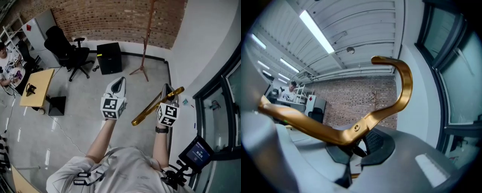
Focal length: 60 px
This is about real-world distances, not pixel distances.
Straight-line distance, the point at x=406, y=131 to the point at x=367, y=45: 2.2 meters.
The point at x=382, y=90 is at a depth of 1.7 meters.
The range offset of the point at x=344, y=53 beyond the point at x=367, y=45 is 0.3 meters.
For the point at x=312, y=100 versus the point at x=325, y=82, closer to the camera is the point at x=312, y=100.
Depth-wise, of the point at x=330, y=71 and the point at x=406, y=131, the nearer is the point at x=406, y=131.
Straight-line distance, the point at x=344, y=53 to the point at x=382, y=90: 1.7 meters.
